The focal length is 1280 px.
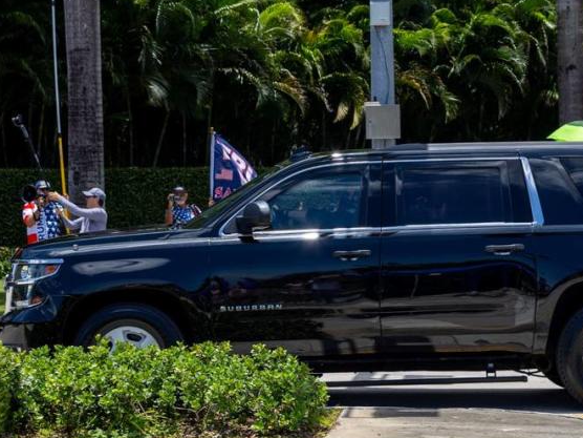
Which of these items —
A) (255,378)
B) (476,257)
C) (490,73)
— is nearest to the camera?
(255,378)

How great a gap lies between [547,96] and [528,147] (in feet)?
63.5

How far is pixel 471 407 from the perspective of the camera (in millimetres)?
10048

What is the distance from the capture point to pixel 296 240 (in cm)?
947

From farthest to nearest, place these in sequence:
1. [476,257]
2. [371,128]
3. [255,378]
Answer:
[371,128] → [476,257] → [255,378]

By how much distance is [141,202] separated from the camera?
2605 cm

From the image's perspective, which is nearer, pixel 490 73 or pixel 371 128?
pixel 371 128

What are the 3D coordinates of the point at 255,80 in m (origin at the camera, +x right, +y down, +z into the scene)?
(-0.73, -2.78, 25.67)

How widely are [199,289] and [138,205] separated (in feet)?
55.3

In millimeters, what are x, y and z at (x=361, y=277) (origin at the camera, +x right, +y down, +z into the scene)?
(510, 429, 9365)

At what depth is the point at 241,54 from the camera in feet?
86.0

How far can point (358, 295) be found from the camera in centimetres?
937

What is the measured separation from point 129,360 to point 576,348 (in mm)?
3380

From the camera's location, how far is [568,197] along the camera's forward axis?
9.54 metres

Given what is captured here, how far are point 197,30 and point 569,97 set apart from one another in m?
9.63

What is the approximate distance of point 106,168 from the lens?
88.6 ft

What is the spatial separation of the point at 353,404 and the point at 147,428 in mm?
2581

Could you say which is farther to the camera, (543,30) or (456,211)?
(543,30)

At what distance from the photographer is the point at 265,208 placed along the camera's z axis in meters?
9.25

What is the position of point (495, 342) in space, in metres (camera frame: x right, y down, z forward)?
(1.50, 0.91, 9.38)

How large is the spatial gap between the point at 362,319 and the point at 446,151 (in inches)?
56.9

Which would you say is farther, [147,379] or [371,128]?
[371,128]

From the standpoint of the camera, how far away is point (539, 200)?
375 inches
